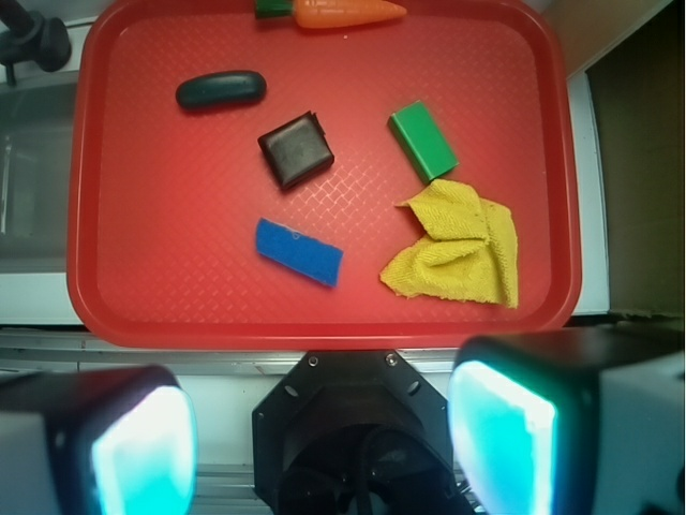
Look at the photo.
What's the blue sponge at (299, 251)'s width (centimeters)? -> About 2.7 cm
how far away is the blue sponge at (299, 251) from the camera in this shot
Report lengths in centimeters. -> About 25.5 cm
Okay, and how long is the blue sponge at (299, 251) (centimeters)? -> About 6.5 cm
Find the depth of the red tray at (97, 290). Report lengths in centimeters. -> About 26.3 cm
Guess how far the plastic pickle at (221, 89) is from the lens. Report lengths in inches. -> About 10.4 in
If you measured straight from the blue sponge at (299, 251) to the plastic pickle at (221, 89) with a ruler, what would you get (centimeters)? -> About 13.8 cm
